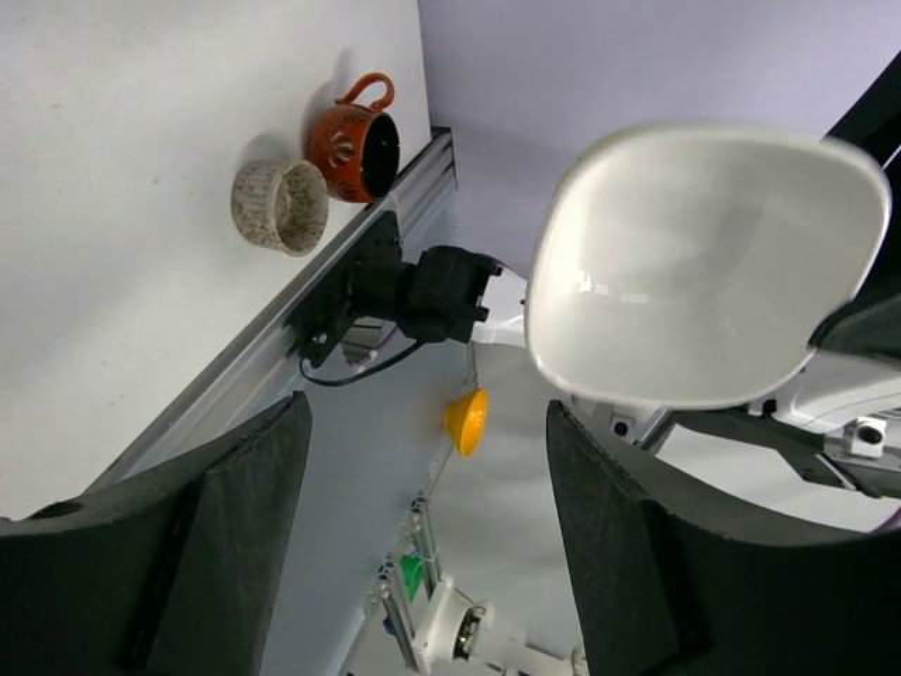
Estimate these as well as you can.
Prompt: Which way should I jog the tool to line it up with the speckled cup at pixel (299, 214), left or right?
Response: Hmm, left.

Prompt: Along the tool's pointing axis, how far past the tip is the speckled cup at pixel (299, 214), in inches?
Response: Approximately 11.3 inches.

